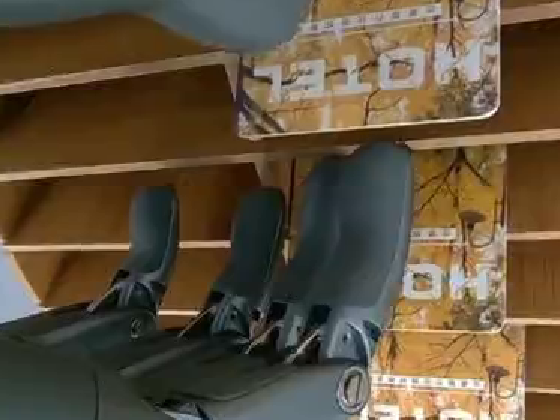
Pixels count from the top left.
Point <512, 155> vs point <370, 168>: is the first one farther from the camera? -> yes
Relative to the camera, is point <398, 402> nearer than point <469, 203>? -> no
Let me know the depth of point <227, 108>. Report lengths in centimetres. Don't use digits. -> seventeen centimetres
How far away does point <218, 125> sit from the point where this was shot in centimetres? Don't use digits. -> seventeen centimetres
How far is point <84, 105> from where the picture was taken in centimetres? Don't use digits. -> twenty centimetres
In the actual world, point <512, 155> is how far from point <218, 125> in centimetres? Don't use digits. -> seven centimetres
